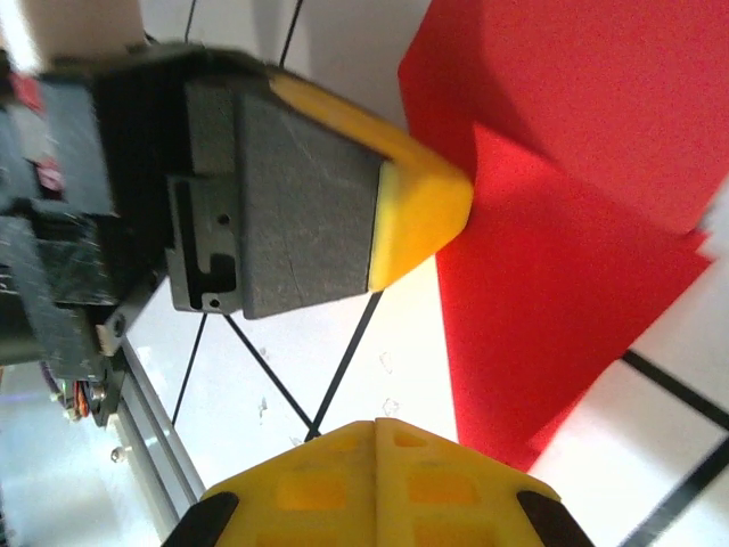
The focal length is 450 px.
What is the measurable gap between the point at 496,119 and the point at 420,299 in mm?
59

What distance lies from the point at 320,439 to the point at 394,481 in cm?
1.9

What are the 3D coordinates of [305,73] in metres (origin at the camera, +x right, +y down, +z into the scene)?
(-0.024, -0.085, 0.186)

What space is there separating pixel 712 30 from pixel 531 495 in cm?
10.2

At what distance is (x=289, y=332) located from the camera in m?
0.198

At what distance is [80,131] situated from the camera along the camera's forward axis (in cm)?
7.5

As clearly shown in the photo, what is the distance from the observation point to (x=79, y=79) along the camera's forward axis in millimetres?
72

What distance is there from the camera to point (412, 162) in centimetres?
11.2

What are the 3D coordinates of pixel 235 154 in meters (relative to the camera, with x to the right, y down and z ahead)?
(-0.029, -0.028, 0.101)

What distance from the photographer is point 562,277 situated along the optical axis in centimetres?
11.7

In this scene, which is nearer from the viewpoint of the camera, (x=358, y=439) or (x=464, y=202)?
(x=358, y=439)

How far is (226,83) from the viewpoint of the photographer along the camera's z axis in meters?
0.100

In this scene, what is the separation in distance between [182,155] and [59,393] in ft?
1.418

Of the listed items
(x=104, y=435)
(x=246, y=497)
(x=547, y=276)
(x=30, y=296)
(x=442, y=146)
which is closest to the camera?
(x=246, y=497)

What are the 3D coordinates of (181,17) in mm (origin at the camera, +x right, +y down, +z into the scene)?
(-108, -154, 263)

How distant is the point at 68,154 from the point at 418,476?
79 millimetres

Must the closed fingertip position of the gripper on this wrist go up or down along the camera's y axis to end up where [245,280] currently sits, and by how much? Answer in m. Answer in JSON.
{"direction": "up", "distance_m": 0.034}

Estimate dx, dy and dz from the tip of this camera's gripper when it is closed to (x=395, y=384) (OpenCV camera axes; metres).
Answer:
(0.009, 0.003, 0.064)

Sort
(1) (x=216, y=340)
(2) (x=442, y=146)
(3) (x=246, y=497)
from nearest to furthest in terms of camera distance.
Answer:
1. (3) (x=246, y=497)
2. (2) (x=442, y=146)
3. (1) (x=216, y=340)

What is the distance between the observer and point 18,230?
0.081 m

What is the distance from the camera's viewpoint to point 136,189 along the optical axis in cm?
8.9

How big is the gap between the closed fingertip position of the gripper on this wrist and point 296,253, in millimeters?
49

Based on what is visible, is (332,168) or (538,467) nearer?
(332,168)

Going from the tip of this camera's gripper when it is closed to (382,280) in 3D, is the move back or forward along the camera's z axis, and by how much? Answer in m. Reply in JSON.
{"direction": "forward", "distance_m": 0.024}

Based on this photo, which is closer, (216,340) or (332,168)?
(332,168)

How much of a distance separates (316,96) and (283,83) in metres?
0.010

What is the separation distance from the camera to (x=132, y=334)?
32.8 cm
